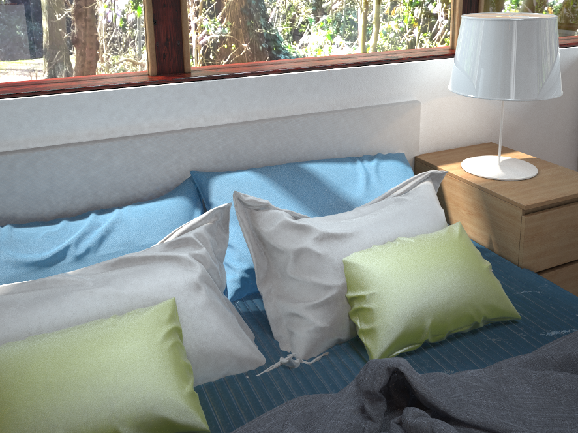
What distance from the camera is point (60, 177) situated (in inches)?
71.2

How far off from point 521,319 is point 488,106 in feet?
3.73

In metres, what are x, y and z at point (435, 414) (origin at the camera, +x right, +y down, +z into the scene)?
(0.27, 0.36, 1.15)

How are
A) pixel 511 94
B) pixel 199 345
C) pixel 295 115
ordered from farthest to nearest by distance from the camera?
pixel 295 115 → pixel 511 94 → pixel 199 345

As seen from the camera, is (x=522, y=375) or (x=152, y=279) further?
(x=152, y=279)

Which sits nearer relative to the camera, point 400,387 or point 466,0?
point 400,387

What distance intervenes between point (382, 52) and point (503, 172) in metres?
0.69

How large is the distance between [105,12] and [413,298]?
1327 millimetres

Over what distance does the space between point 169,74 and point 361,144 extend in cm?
79

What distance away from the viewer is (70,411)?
1203 mm

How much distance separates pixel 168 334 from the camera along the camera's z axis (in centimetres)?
137

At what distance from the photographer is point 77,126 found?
71.0 inches

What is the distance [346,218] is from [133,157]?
0.72 meters

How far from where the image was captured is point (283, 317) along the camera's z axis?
5.29 feet

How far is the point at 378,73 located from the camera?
219 cm

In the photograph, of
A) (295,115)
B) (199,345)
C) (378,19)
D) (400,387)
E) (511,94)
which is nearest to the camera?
(400,387)

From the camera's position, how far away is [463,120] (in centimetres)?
245

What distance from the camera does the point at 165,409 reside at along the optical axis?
1.27 metres

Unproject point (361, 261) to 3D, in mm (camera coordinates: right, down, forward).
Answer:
(197, 117, 1588)

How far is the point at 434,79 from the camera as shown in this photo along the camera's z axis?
7.59 ft

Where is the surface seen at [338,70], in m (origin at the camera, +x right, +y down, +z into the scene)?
(0.19, -0.55, 2.11)

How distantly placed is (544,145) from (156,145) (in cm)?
187

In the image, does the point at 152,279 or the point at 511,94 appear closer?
the point at 152,279
